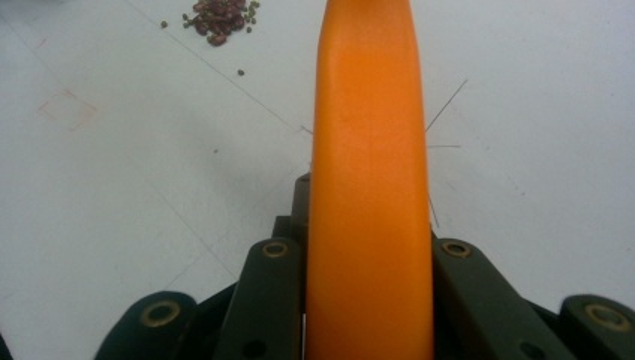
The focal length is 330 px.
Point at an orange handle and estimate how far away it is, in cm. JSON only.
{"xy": [369, 272], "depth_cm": 6.5}
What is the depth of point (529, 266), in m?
0.172
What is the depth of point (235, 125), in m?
0.229
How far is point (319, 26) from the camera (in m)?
0.269
